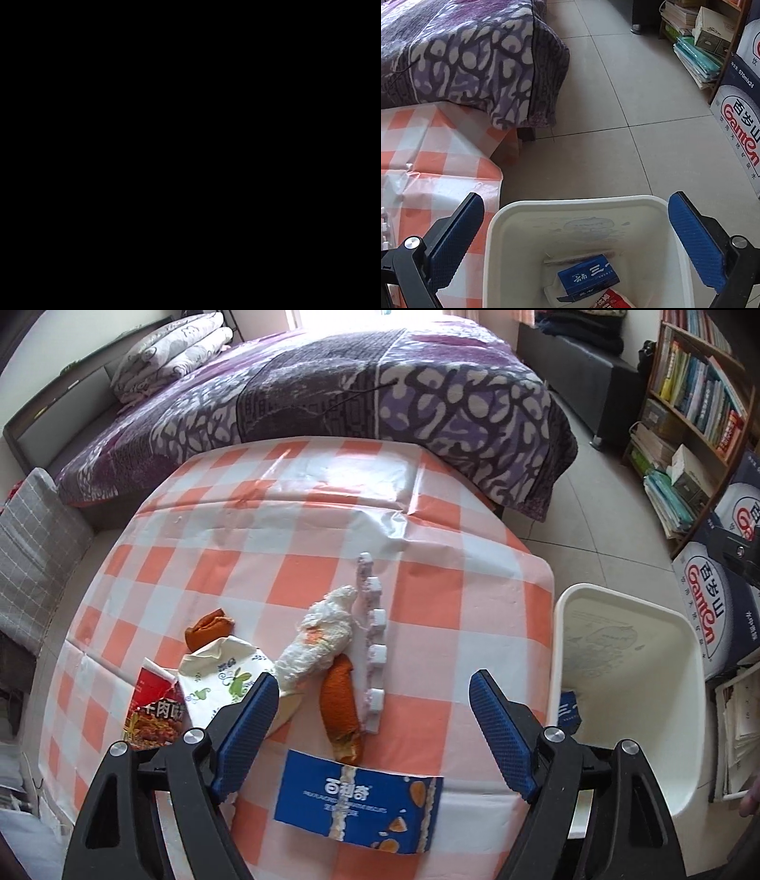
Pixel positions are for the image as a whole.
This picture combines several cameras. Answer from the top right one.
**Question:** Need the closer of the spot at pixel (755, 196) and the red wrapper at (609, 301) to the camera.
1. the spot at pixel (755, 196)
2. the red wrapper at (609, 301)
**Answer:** 2

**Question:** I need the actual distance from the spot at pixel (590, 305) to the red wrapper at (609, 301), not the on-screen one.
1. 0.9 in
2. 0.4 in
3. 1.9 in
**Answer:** 3

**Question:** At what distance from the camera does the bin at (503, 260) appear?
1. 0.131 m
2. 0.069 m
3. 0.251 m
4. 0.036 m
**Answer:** 3

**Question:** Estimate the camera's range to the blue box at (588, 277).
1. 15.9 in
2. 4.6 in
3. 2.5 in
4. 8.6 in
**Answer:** 1

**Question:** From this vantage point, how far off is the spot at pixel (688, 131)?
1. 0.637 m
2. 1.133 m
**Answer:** 1

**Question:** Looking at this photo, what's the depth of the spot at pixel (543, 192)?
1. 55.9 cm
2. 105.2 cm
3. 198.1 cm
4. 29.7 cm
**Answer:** 1

